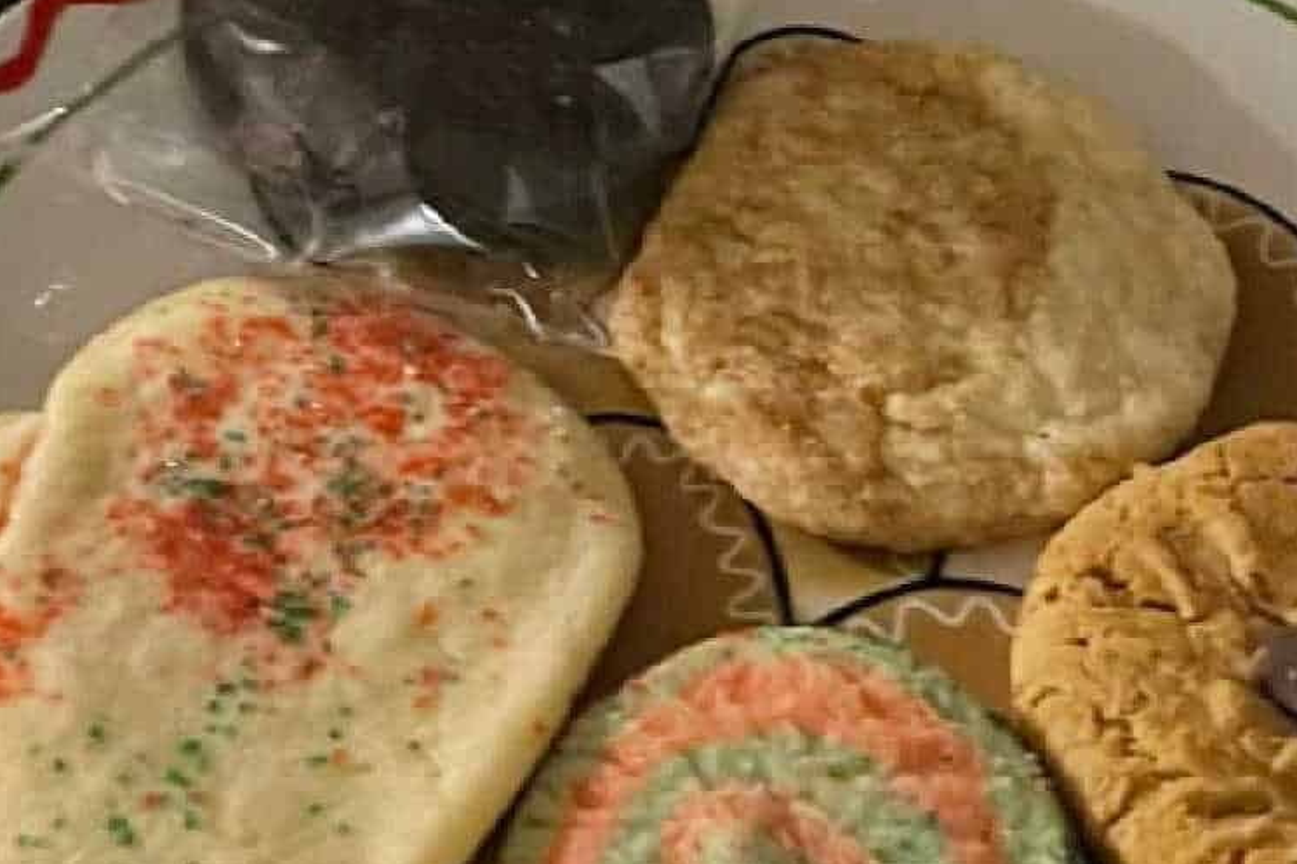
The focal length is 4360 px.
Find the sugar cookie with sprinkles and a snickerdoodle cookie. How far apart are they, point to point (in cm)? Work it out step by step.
Sugar cookie with sprinkles: at (265, 637), depth ≈ 54.2 cm
Snickerdoodle cookie: at (924, 299), depth ≈ 58.4 cm
Gap across the image ≈ 9.3 cm
Depth gap = 58.4 - 54.2 = 4.2 cm
Total distance = √(gap across the image² + depth gap²) = √(9.3² + 4.2²) = 10.2 cm
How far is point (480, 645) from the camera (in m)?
0.542
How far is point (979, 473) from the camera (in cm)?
56.5
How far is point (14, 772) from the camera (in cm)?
52.7
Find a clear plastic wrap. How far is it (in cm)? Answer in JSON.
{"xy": [442, 35], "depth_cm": 58.8}
